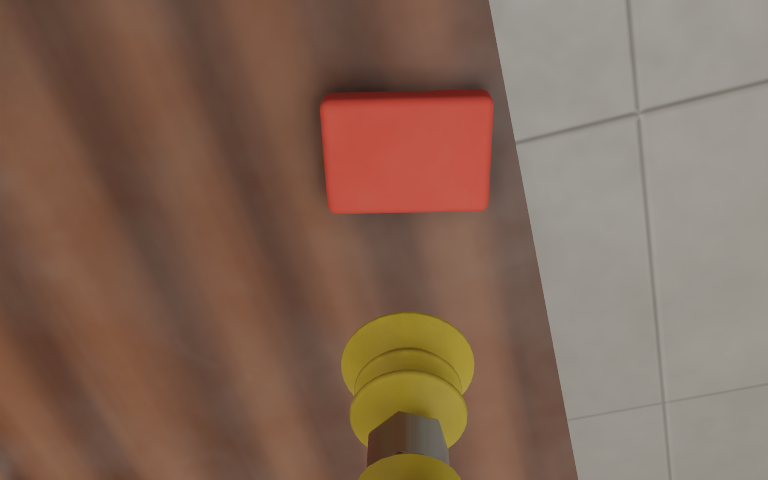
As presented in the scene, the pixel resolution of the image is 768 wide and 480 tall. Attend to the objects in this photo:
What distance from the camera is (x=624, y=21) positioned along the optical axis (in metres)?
0.919

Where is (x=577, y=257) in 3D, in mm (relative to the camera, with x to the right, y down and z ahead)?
(328, 30, 1107)

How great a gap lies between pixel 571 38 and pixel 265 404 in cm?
81.7

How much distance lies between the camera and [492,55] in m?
0.196

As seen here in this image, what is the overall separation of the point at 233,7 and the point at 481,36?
0.241 ft

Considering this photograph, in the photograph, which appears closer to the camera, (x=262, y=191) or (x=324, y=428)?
(x=262, y=191)

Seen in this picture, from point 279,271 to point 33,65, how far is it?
10.2 cm

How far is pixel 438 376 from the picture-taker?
107 millimetres

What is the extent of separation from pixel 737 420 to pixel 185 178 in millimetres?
1357

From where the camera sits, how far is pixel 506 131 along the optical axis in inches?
8.18

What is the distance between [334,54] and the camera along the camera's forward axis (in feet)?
0.646

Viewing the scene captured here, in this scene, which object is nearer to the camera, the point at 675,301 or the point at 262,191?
the point at 262,191

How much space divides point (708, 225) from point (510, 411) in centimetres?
94.4

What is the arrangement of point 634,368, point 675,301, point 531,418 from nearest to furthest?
point 531,418 → point 675,301 → point 634,368

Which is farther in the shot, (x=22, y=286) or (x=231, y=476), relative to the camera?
(x=231, y=476)

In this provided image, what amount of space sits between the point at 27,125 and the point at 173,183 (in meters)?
0.048

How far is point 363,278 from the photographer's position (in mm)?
236

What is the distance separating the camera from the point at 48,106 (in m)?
0.207

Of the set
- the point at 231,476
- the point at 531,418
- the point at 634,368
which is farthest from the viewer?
the point at 634,368

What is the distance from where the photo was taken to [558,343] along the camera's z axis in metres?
1.196

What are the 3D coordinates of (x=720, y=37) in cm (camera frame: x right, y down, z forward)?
(47.8, -28.8, 92.7)

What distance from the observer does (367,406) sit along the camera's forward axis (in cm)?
10.8

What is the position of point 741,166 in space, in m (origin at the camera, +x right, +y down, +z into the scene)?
(0.559, -0.115, 1.021)
